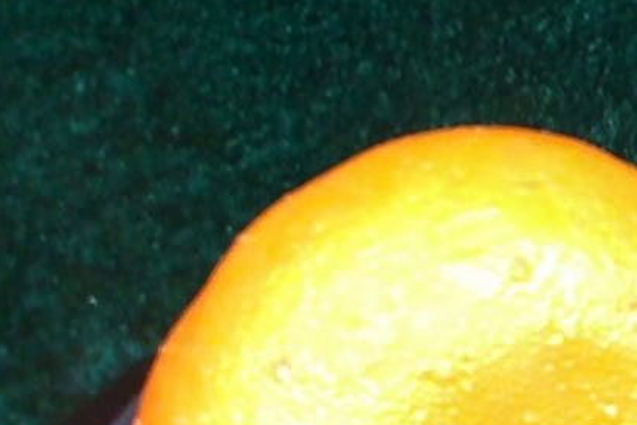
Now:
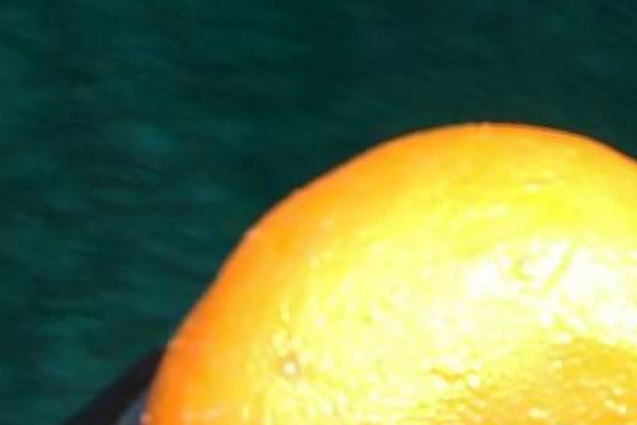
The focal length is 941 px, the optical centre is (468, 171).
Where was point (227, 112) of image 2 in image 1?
out of view
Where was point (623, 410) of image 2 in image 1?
moved
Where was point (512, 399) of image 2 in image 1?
moved
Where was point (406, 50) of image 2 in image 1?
out of view
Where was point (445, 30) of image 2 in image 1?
out of view
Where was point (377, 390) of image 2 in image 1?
moved
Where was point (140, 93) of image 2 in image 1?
out of view
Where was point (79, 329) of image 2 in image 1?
out of view
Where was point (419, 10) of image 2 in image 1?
out of view
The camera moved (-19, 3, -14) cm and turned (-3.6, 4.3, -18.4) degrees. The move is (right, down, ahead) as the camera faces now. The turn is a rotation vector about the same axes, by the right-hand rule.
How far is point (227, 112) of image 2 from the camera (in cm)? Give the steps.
Match in image 1: out of view, so can't triangulate
Estimated depth ≈ 23.5 cm
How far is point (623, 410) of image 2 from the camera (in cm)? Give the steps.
Match in image 1: it moved, so can't triangulate
Estimated depth ≈ 7.5 cm
